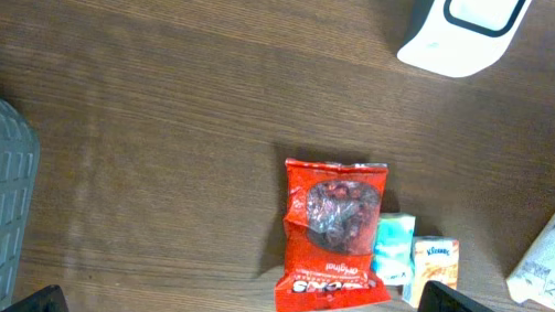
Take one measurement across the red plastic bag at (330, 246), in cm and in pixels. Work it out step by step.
Real span ≈ 15.0 cm
Opposite edges: (329, 163), (332, 308)
Span in the image = √((332 − 329)² + (308 − 163)²) = 145 px
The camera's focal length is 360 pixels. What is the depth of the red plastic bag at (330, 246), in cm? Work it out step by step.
Distance from the camera = focal length × real span / span in the image = 360 × 15.0 / 145 = 37.2 cm
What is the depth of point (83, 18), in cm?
36.9
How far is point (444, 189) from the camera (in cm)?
41.3
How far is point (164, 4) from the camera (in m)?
0.376
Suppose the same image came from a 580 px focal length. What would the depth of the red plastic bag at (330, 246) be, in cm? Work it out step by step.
Distance from the camera = focal length × real span / span in the image = 580 × 15.0 / 145 = 60.0 cm
